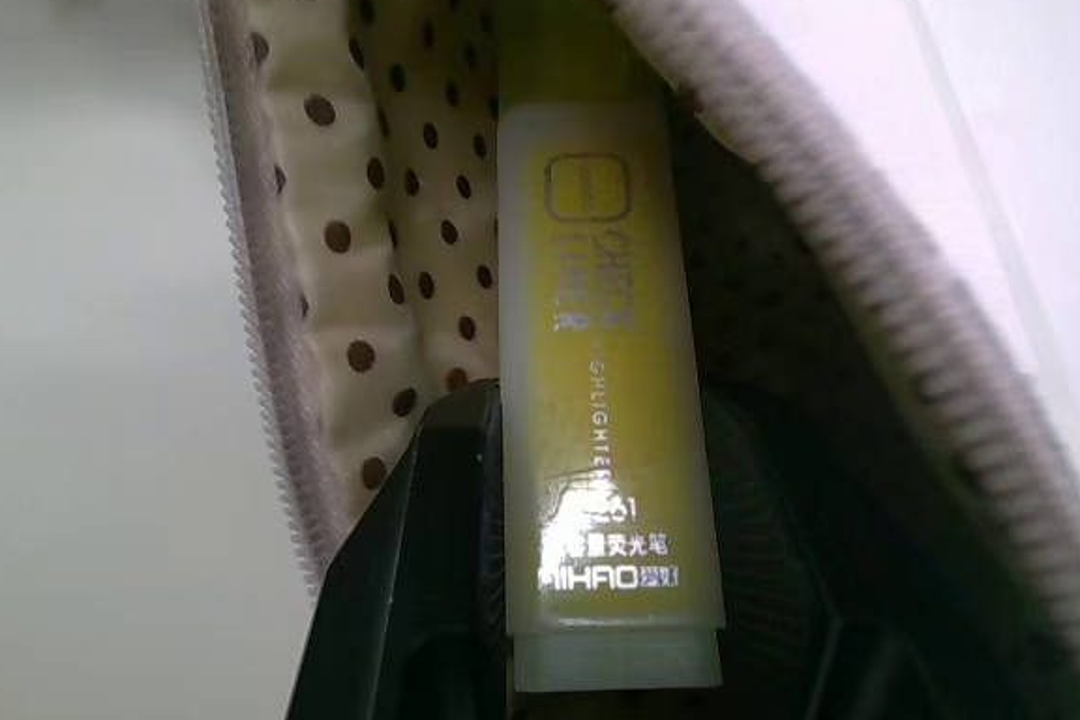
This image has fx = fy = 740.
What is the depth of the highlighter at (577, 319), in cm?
8.6
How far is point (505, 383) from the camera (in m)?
0.084
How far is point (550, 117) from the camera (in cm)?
9.3
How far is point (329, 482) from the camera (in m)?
0.082
